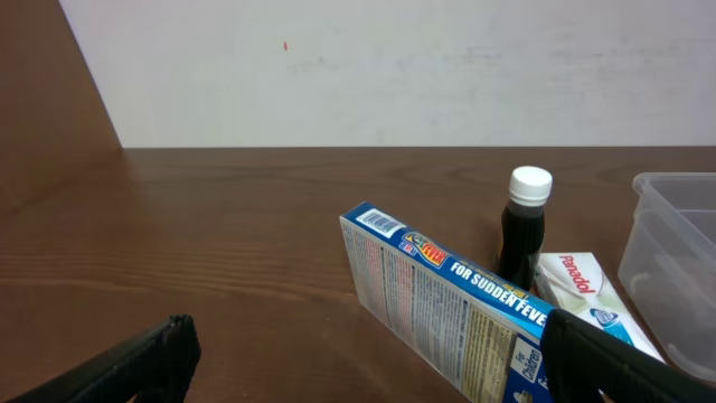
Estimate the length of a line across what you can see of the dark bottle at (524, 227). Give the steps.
Real span ≈ 3.2 cm
Edges: (501, 224), (543, 230)
Span in pixels = √((543 - 501)² + (230 - 224)²) = 42 px
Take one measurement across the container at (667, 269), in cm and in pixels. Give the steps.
Real span ≈ 13.7 cm
Edges: (667, 174), (667, 354)
Span in pixels = 354 - 174 = 180 px
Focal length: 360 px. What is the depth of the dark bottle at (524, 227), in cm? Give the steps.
Distance = focal length · real span / span in pixels = 360 · 3.2 / 42 = 27.4 cm
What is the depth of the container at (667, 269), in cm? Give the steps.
Distance = focal length · real span / span in pixels = 360 · 13.7 / 180 = 27.4 cm
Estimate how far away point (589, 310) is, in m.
0.266
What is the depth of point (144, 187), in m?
0.543
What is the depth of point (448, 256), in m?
0.213
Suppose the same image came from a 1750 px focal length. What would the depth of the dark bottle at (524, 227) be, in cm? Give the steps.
Distance = focal length · real span / span in pixels = 1750 · 3.2 / 42 = 133.3 cm
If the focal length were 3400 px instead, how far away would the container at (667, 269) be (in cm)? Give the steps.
Distance = focal length · real span / span in pixels = 3400 · 13.7 / 180 = 258.8 cm
